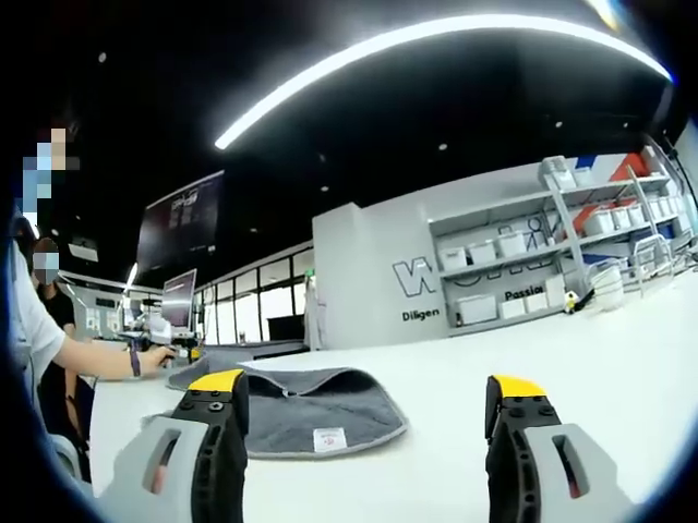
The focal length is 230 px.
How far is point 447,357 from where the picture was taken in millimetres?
578

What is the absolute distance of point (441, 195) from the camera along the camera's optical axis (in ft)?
9.370

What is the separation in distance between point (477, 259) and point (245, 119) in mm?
2489

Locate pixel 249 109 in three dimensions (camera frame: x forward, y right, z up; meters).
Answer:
(1.310, -0.893, 1.281)

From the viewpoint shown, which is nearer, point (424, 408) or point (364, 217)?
point (424, 408)

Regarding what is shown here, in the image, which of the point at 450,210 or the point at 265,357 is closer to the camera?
the point at 265,357

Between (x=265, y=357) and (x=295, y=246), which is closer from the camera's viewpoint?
(x=265, y=357)

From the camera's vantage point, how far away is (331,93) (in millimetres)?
1554

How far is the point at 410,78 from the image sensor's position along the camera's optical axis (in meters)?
1.425

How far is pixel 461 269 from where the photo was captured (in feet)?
6.968

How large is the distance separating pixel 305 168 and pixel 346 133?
683 millimetres

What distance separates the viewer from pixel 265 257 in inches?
189.57

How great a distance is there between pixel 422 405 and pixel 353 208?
3172 mm

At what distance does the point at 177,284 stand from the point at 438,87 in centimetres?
235.7

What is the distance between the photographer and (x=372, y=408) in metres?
0.268

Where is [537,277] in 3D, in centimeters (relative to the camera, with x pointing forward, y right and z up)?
(216.1, 203.3, -4.9)

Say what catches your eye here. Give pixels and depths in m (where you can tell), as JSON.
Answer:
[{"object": "white table", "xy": [567, 360]}, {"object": "grey quilted towel", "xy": [316, 405], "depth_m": 0.292}, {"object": "person", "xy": [38, 327]}, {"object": "white label", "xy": [327, 440], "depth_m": 0.186}]

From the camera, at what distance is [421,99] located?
1639 millimetres
